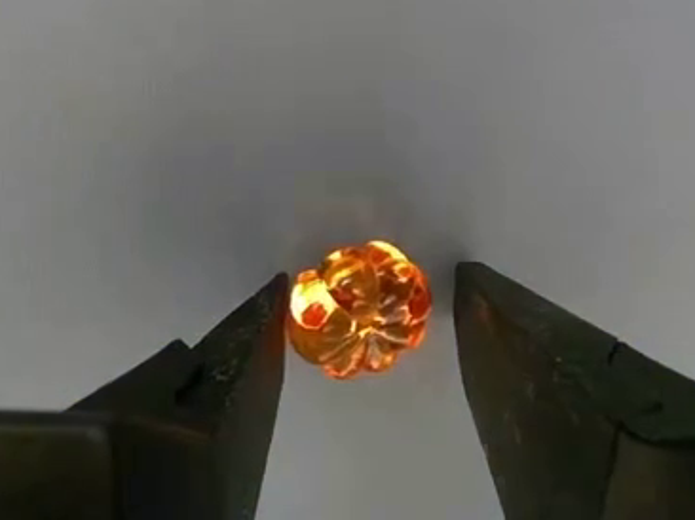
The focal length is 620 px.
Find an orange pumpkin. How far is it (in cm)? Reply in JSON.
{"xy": [356, 308], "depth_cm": 10.4}
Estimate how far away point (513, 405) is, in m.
0.080
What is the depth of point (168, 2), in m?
0.095
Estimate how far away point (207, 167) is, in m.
0.102
